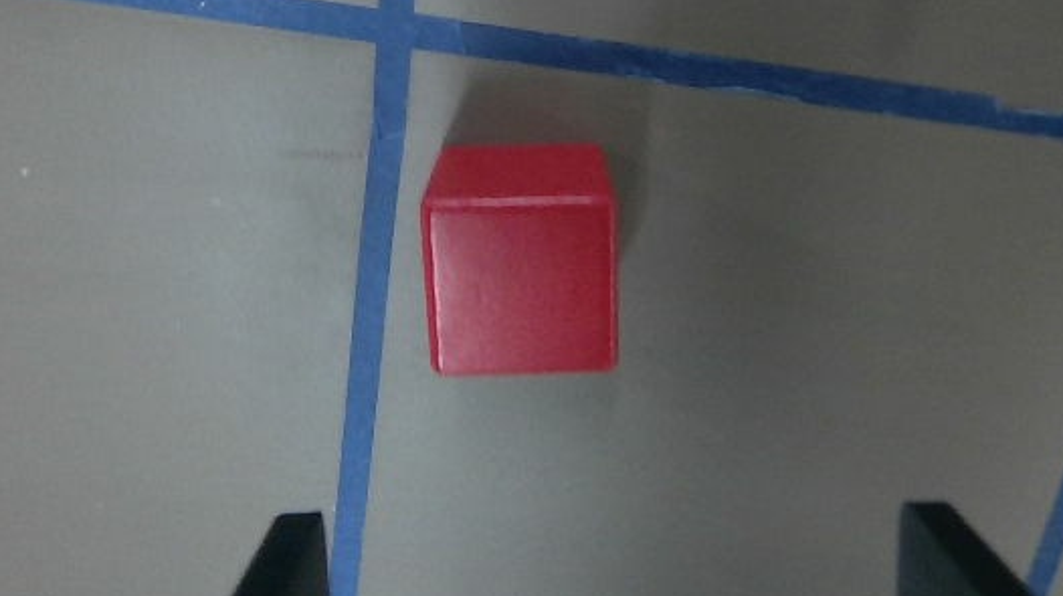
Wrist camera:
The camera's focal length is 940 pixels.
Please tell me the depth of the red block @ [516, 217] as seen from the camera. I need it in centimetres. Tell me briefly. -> Maybe 23cm.
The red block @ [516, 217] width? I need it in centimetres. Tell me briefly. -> Somewhere near 5cm.
